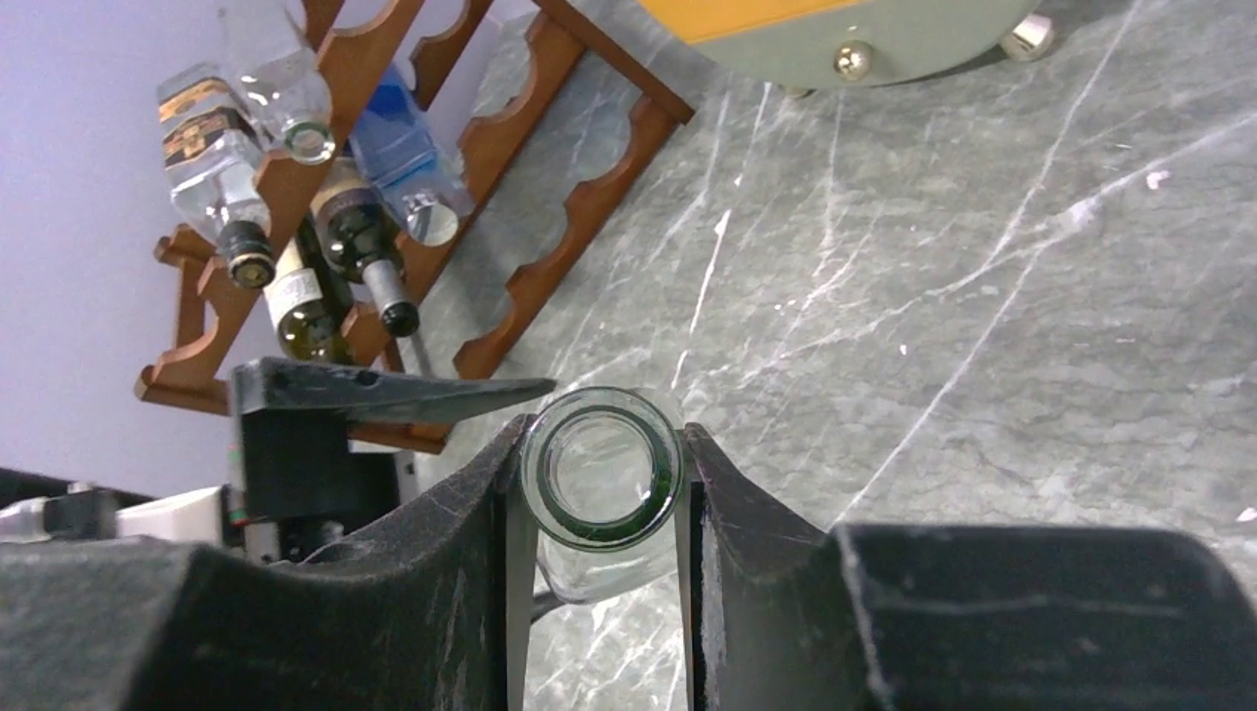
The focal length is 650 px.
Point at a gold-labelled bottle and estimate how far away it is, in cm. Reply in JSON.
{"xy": [307, 310], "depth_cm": 57.2}
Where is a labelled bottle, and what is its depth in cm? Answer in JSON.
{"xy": [211, 151], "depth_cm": 46.9}
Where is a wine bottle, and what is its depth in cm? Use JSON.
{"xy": [359, 230], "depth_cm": 54.9}
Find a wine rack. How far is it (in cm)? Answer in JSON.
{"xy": [177, 384], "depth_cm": 50.6}
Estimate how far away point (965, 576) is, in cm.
3.2
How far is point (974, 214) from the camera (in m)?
0.362
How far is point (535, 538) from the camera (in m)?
0.127
